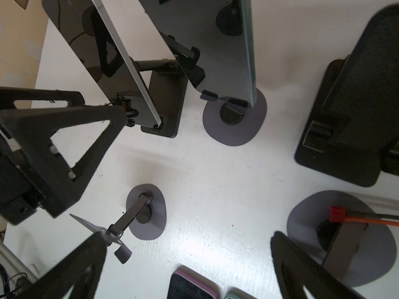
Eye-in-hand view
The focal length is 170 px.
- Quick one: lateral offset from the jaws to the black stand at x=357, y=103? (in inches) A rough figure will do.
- Right by 5 in.
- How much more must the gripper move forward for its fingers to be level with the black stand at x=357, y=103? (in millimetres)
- Around 52 mm.
